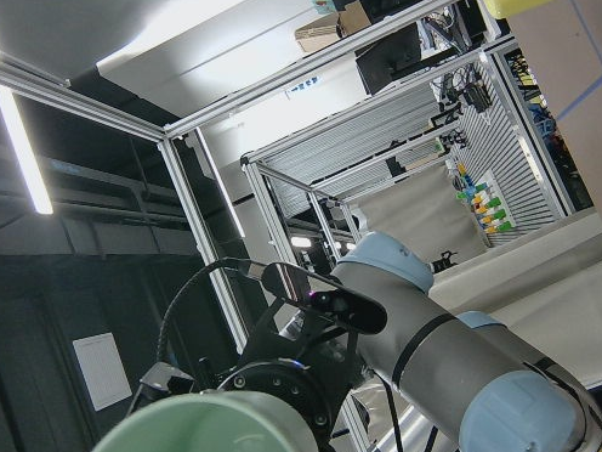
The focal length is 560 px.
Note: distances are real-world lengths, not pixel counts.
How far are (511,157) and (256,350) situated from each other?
6.595 ft

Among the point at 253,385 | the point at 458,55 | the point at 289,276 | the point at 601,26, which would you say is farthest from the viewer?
the point at 458,55

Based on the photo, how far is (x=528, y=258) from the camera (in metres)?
1.833

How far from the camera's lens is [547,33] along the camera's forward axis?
111.2cm

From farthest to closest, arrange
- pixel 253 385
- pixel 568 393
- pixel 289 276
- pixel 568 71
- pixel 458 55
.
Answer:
1. pixel 458 55
2. pixel 568 71
3. pixel 568 393
4. pixel 289 276
5. pixel 253 385

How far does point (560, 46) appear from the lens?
1.082 m

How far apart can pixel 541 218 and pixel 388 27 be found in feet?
3.620

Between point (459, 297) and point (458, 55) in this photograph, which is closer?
point (459, 297)

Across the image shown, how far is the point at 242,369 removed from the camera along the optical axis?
390 mm

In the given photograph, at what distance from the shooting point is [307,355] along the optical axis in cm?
41.3

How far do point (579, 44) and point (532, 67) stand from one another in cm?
33.1

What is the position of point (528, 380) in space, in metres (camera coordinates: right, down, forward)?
(0.171, 0.116, 0.416)

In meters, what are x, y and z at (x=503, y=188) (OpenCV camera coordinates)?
(0.967, -0.177, 2.654)

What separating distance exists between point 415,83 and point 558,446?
179.9 cm

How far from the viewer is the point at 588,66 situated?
3.256 feet

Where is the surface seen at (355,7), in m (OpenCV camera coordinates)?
(0.217, -0.876, 2.244)

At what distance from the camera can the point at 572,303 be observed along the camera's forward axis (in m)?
1.829

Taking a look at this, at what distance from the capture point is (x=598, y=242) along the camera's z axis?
178.2 centimetres

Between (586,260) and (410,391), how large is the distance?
1583 millimetres

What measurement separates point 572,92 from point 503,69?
2.711 feet

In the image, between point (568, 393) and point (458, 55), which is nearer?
point (568, 393)

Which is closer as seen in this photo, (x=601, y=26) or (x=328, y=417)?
(x=328, y=417)

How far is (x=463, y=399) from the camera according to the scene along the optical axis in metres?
0.425
